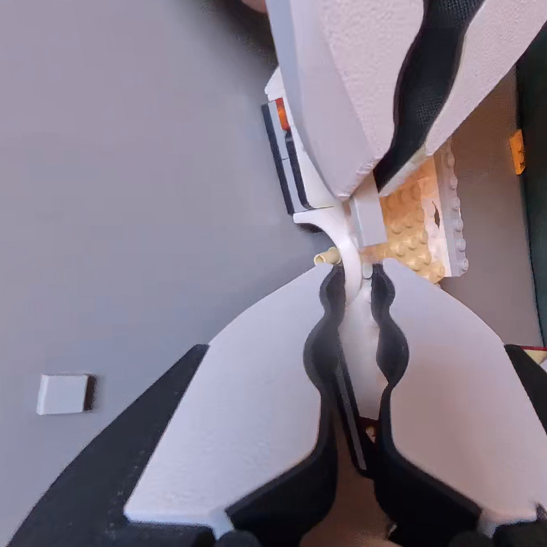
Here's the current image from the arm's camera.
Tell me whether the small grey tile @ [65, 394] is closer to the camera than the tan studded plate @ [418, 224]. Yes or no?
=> yes
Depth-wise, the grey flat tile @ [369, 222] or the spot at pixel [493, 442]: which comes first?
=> spot at pixel [493, 442]
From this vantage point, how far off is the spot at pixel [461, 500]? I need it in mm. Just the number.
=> 59
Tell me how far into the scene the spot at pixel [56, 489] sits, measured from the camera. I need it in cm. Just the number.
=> 7.1
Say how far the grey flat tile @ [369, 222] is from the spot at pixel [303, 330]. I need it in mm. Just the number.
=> 35
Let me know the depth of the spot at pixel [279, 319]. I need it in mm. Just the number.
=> 104
